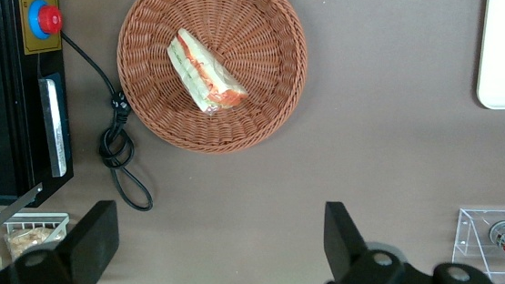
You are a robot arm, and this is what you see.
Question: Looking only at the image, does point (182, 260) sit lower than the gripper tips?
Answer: Yes.

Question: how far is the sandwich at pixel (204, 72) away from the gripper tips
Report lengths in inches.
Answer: I'd put it at 13.7 inches.

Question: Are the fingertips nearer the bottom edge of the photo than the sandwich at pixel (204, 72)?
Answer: Yes.

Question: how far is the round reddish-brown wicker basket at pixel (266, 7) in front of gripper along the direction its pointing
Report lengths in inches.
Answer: Still 16.1 inches.

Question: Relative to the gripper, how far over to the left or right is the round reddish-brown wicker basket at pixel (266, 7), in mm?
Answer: I'd say 40 millimeters right.

